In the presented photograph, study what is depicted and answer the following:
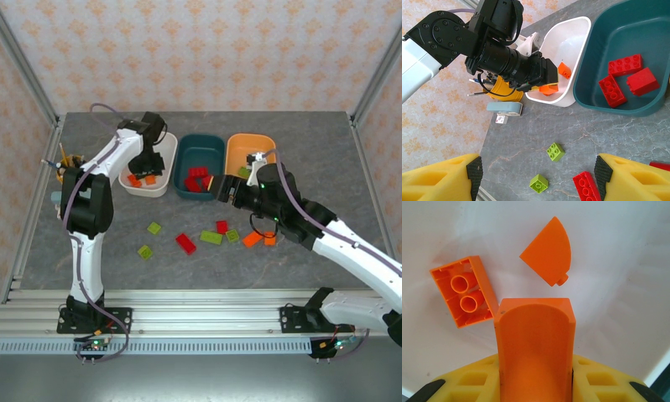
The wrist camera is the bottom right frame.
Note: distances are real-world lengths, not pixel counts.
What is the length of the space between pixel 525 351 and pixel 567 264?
58 mm

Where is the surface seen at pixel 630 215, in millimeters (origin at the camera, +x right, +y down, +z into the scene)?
(70, -63, 119)

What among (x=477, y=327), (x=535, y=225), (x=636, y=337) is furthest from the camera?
(x=477, y=327)

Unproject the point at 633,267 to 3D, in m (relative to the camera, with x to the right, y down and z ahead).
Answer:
(0.077, -0.026, 0.127)

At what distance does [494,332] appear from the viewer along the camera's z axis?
5.90 inches

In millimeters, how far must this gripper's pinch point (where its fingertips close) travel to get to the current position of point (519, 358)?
21

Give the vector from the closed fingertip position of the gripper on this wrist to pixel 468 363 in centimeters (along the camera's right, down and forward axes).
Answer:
(-6.8, 2.8, 7.3)

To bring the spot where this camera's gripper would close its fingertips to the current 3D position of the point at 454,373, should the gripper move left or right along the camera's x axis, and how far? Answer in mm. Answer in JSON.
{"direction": "left", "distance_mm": 34}

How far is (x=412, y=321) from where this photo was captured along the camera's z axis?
154 mm

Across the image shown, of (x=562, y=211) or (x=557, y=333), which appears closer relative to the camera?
(x=557, y=333)

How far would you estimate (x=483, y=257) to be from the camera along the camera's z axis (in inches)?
5.18

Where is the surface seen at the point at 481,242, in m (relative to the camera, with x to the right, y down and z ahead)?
(-0.041, -0.047, 0.128)

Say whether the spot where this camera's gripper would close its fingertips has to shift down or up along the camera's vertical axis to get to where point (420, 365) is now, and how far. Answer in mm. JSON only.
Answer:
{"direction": "down", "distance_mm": 32}

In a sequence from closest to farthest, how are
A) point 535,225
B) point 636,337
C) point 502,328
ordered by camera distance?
point 502,328 → point 636,337 → point 535,225

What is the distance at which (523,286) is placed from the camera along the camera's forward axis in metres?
0.138

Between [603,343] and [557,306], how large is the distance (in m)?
0.080

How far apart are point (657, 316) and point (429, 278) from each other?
0.170 metres

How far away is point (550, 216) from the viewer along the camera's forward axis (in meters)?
0.122

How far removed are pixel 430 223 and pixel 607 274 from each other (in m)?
0.143

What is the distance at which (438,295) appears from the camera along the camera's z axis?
143 millimetres

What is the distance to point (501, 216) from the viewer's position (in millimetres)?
123

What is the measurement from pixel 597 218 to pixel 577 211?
15 mm

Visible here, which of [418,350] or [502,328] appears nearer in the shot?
[502,328]

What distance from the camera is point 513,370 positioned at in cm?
7.5

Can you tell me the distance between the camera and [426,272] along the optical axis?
13.7 cm

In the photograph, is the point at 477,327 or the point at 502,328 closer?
the point at 502,328

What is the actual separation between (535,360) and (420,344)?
14.2 cm
